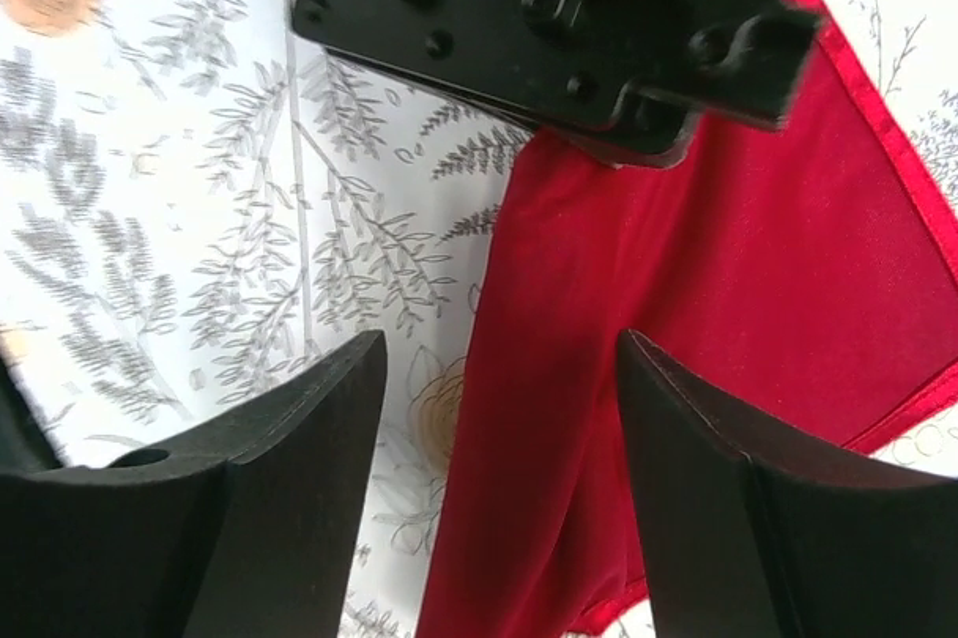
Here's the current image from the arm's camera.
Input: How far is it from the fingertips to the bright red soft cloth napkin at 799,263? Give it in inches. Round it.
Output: approx. 4 in
